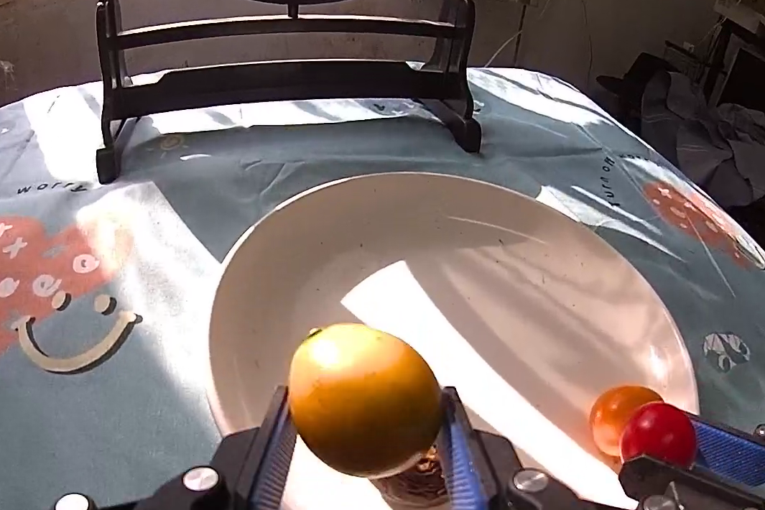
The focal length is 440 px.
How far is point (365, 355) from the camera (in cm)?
10.4
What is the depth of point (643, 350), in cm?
22.3
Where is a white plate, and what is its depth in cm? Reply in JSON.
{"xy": [521, 309], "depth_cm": 25.0}
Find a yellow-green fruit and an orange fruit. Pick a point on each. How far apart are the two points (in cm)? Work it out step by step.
Yellow-green fruit: pixel (362, 393), depth ≈ 10.0 cm
Orange fruit: pixel (613, 410), depth ≈ 17.0 cm
Offset across the image ≈ 11.7 cm
Depth offset = 17.0 − 10.0 = 7.0 cm
Straight-line distance = √(offset across the image² + depth offset²) = √(11.7² + 7.0²) = 13.6 cm
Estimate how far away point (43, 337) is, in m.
0.20
